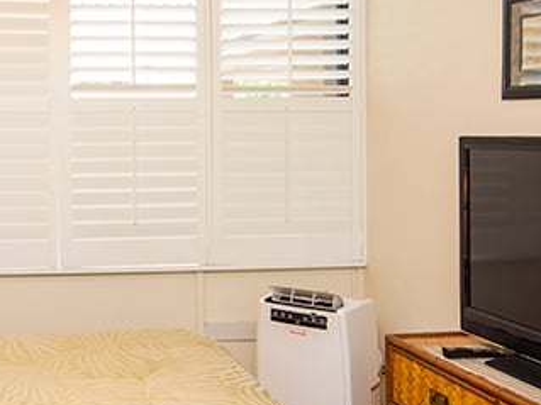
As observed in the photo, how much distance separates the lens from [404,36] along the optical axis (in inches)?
159

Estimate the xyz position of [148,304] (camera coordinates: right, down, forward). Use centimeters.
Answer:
(-59, 49, 412)

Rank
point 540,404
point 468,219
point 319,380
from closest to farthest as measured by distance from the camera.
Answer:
1. point 540,404
2. point 468,219
3. point 319,380

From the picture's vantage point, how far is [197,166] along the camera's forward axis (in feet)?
13.6

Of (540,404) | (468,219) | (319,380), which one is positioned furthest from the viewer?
(319,380)

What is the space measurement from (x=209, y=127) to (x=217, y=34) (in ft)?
1.45

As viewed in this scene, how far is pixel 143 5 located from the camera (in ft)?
13.2

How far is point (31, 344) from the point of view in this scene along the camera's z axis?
2.83 m

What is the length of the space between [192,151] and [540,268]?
1.82 metres

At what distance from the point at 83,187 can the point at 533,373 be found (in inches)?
83.3

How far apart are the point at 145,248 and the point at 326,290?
935 mm

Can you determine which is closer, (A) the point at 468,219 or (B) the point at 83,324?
(A) the point at 468,219

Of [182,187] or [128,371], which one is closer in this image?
[128,371]

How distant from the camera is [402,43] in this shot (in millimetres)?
4050

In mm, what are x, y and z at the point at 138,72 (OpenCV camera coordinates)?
(-618, -613, 4020)

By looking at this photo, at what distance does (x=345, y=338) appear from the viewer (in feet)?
12.1

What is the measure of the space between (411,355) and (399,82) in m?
1.52

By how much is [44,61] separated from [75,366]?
1776 mm

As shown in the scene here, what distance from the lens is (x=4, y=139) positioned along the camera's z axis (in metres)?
3.83

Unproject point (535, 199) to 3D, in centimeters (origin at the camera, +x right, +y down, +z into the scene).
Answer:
(75, -1, 279)

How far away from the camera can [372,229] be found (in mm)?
4359

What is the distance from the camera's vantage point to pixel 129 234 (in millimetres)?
4041

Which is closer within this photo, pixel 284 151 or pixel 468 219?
pixel 468 219
